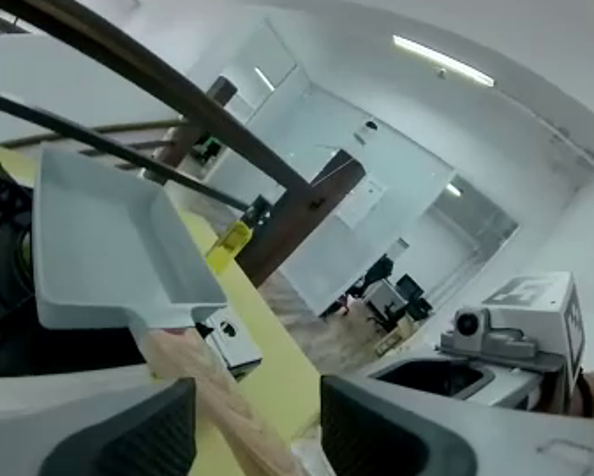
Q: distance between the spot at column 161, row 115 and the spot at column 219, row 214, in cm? ~169.1 cm
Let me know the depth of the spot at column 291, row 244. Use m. ~1.496 m
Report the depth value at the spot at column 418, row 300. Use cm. ~565.6 cm
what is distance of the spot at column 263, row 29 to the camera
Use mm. ~3027 mm
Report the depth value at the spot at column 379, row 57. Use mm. ~3271 mm
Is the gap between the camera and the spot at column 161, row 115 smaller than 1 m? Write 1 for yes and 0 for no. 0
